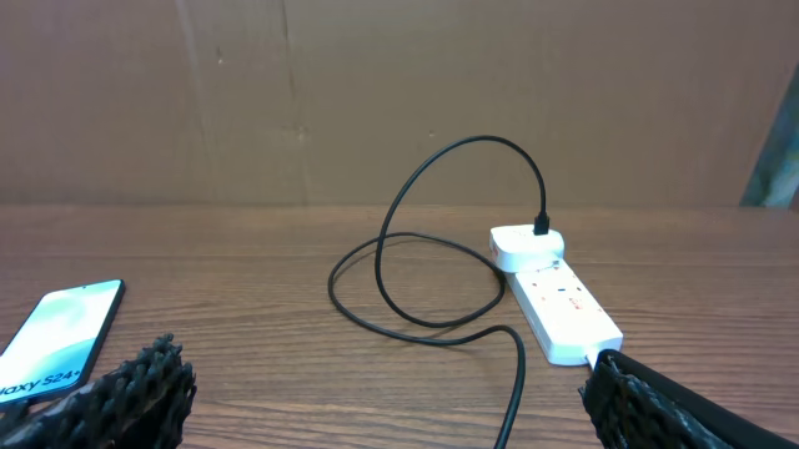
distance from fingertips to the phone = 394 millimetres
